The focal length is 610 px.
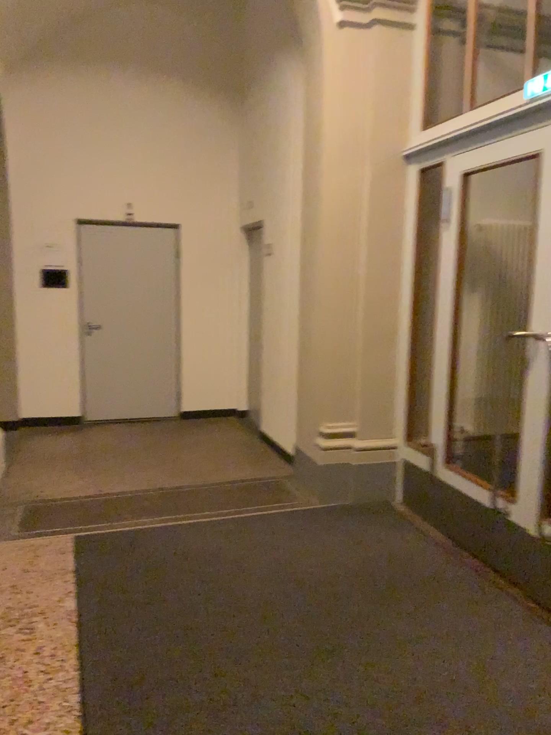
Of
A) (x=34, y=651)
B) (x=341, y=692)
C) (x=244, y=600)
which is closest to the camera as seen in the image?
(x=341, y=692)

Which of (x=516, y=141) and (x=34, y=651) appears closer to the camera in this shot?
(x=34, y=651)

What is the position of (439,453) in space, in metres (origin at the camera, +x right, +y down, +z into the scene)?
(1.03, 0.59, 3.83)

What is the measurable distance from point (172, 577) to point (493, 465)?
85.7 inches

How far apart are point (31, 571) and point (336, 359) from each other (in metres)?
2.17

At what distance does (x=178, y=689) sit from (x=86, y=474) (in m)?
2.70

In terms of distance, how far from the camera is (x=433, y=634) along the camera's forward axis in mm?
2559

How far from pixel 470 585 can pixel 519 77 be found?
10.5ft

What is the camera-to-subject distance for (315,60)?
416 centimetres

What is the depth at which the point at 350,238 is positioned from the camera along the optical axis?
12.7 feet

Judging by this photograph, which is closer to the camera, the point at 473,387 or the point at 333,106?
the point at 333,106

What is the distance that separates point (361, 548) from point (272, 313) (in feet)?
7.14

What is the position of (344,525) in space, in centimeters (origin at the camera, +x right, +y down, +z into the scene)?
(42, 100, 369)

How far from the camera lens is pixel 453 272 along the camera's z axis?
387 centimetres

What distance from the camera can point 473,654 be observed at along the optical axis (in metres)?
2.43

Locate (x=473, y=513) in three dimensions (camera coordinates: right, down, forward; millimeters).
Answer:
(1078, 836, 3307)

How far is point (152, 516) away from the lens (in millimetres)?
3734

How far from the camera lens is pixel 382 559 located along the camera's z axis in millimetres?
3229

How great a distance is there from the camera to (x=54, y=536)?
3432mm

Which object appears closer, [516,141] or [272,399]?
[516,141]

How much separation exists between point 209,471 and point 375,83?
2977 millimetres

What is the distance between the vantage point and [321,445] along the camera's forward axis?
4027 millimetres

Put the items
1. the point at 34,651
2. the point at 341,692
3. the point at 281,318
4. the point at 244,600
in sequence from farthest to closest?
1. the point at 281,318
2. the point at 244,600
3. the point at 34,651
4. the point at 341,692
